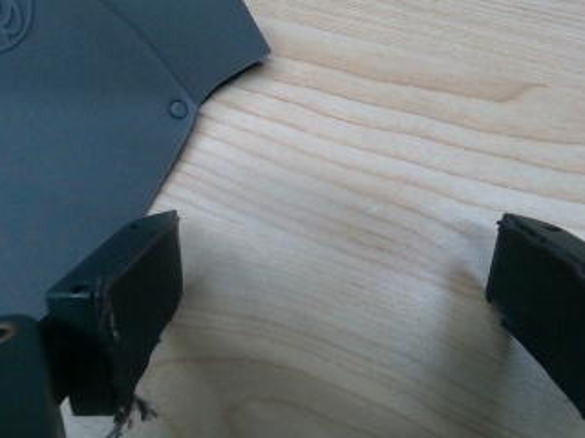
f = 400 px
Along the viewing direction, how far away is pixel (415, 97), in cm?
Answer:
13.5 cm
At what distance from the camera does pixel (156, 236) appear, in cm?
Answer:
7.9 cm
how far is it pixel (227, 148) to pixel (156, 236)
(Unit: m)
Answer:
0.056 m
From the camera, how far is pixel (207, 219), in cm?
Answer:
11.7 cm
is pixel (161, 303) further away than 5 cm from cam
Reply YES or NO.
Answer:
YES
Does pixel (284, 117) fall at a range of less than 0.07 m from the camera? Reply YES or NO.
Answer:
NO
